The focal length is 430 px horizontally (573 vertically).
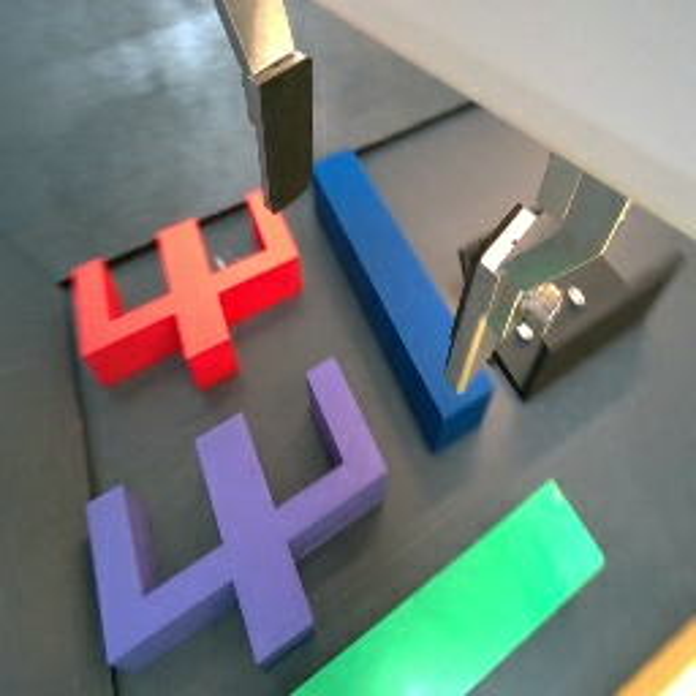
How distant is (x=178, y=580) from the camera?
0.217 m

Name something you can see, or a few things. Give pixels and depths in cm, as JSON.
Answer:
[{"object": "blue bar", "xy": [395, 286], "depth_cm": 29.0}, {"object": "red block", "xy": [178, 294], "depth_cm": 30.1}]

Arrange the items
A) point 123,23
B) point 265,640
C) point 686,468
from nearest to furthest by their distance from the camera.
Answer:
point 265,640 → point 686,468 → point 123,23

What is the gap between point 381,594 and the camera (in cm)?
24.0

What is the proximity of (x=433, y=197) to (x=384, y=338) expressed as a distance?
138 mm

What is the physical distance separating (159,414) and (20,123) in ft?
0.668

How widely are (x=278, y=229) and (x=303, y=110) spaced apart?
0.599 ft

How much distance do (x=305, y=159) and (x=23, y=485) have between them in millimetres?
213

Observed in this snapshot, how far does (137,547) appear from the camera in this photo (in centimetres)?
22.9

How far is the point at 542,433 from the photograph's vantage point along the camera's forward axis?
28.0 centimetres

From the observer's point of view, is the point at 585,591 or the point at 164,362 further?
the point at 164,362

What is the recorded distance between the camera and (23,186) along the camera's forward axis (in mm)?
326

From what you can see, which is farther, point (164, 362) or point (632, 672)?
point (164, 362)

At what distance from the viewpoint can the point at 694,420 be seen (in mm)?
281

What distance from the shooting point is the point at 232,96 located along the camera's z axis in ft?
1.196

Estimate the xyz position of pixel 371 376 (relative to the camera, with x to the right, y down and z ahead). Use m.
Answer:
(0.022, 0.014, 0.303)

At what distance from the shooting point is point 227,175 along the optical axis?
37.1 centimetres

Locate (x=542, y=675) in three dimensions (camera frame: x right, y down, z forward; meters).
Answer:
(0.105, 0.127, 0.219)
